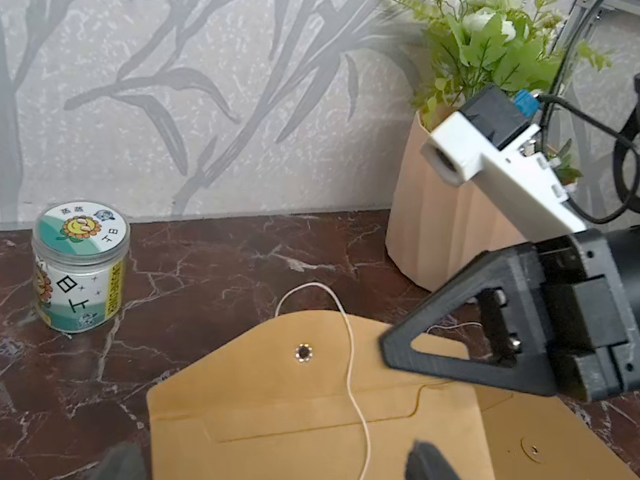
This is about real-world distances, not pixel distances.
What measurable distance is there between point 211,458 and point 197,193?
48.1cm

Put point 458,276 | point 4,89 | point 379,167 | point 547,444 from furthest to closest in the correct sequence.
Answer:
point 379,167, point 547,444, point 4,89, point 458,276

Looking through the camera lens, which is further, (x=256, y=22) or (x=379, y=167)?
(x=379, y=167)

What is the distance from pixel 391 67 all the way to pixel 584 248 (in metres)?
0.548

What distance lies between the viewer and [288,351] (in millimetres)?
259

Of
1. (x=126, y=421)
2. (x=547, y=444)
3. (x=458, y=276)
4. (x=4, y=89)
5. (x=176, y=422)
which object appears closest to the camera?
(x=176, y=422)

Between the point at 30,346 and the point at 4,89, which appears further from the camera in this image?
the point at 4,89

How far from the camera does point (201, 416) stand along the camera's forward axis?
0.248 m

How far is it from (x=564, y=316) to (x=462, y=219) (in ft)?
1.201

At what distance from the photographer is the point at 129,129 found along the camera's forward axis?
0.586 meters

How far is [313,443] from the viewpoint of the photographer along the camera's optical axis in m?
0.252

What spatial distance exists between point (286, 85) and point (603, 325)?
51.1 cm

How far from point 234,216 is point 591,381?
1.831 feet

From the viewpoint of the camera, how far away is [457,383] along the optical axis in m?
0.279

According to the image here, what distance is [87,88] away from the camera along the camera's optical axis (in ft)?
1.752

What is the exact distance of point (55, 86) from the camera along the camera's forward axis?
51.6cm

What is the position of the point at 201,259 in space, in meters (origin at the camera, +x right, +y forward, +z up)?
(-0.144, 0.599, -0.019)

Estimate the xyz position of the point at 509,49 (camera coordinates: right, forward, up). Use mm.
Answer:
(213, 586, 206)

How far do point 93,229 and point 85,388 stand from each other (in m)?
0.127

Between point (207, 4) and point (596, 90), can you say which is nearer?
point (207, 4)

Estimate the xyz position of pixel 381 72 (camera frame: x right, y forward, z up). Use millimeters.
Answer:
(86, 727, 229)

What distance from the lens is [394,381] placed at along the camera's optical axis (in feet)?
0.890

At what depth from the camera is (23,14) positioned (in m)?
0.462
